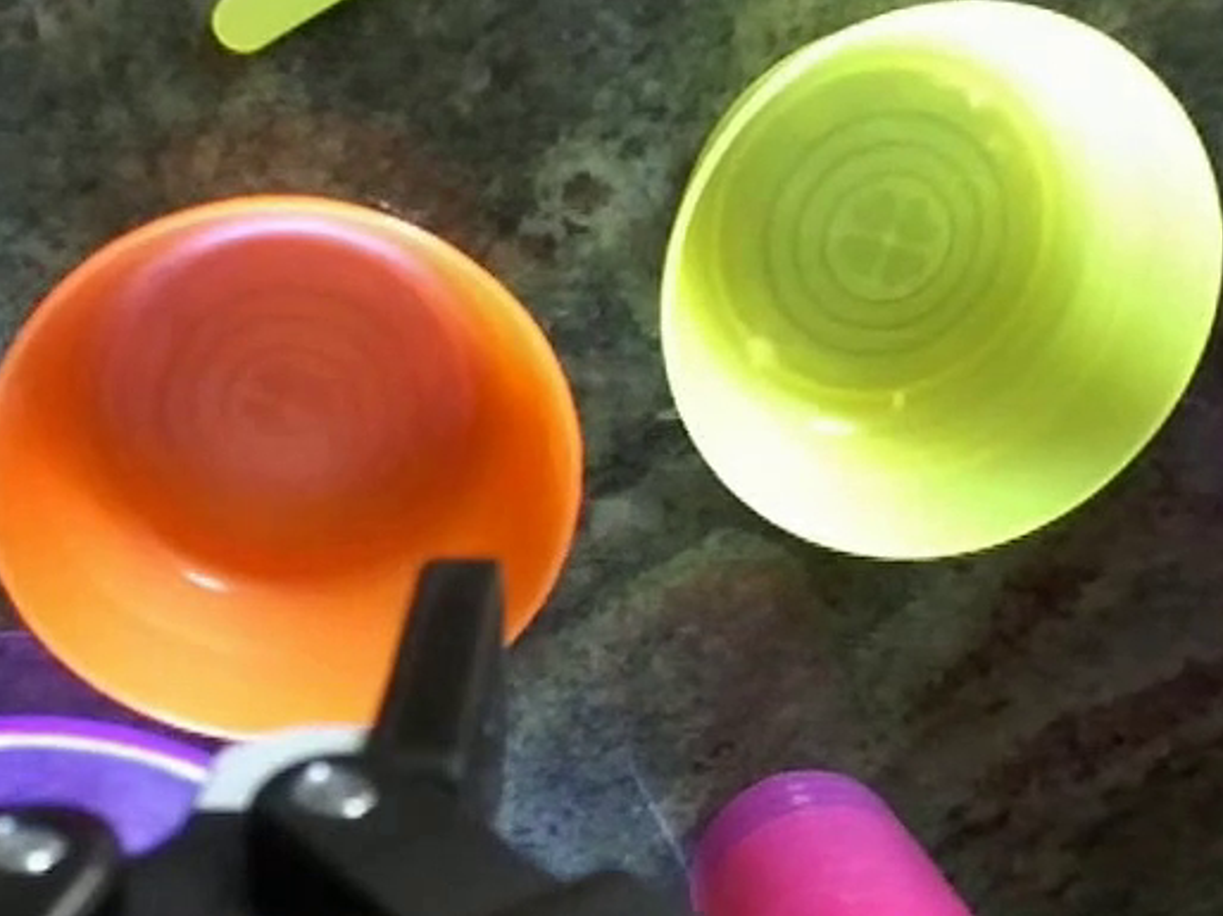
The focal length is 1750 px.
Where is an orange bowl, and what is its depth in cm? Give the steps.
Position in the image: (284, 431)
Endpoints: (20, 611), (527, 313)
Apparent size = sqrt((527 - 20)^2 + (611 - 313)^2) = 588 px
Actual size ≈ 12.0 cm
Depth = focal length * actual size / apparent size = 1750 * 12.0 / 588 = 35.7 cm
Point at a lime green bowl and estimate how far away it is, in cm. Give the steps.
Position in the image: (941, 289)
Endpoints: (665, 279), (1219, 279)
Apparent size = 1219 - 665 = 554 px
Actual size ≈ 11.9 cm
Depth = focal length * actual size / apparent size = 1750 * 11.9 / 554 = 37.6 cm
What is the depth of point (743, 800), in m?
0.453
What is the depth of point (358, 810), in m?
0.113
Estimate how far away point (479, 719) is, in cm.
13.2
